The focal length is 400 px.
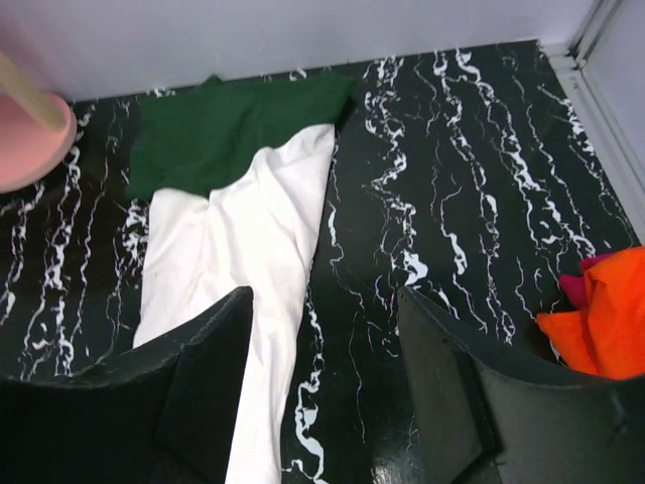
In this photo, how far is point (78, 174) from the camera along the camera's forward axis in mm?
563

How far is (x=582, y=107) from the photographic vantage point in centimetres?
55.0

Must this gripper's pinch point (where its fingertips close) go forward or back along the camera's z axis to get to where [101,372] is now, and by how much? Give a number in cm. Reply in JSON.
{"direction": "back", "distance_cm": 7.6}

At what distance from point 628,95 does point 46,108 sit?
0.805 metres

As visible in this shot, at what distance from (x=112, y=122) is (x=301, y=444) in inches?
21.16

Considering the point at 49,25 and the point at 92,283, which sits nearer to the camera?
the point at 92,283

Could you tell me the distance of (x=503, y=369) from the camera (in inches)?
2.89

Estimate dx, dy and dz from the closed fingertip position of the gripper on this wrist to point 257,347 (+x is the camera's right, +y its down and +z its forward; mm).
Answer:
(-70, 86, 262)

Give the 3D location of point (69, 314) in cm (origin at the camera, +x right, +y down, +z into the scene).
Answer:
(-30.9, 8.1, 46.8)

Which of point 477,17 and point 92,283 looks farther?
point 477,17

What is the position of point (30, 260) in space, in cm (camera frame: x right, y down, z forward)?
(-38.4, 1.9, 50.6)

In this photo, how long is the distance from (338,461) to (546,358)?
23.4cm

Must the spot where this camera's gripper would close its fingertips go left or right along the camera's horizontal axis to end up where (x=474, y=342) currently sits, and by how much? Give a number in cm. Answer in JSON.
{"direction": "right", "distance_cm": 3.6}

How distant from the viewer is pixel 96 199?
541 mm

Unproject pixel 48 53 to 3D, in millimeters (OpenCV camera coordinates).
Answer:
(-397, -275, 557)

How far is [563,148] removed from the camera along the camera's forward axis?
0.511 meters

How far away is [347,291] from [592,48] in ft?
1.772

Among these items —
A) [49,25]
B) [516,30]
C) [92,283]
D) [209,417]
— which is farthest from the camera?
[516,30]

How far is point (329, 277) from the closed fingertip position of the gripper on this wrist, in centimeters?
31.1

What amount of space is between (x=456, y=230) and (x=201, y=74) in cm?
45.3

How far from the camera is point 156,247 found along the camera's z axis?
48.2cm

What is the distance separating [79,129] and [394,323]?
55.5cm

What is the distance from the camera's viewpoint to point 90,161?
57.2cm

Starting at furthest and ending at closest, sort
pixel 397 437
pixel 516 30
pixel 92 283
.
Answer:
pixel 516 30 → pixel 92 283 → pixel 397 437

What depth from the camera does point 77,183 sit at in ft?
1.826

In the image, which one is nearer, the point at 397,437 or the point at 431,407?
the point at 431,407

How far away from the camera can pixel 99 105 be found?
622 mm
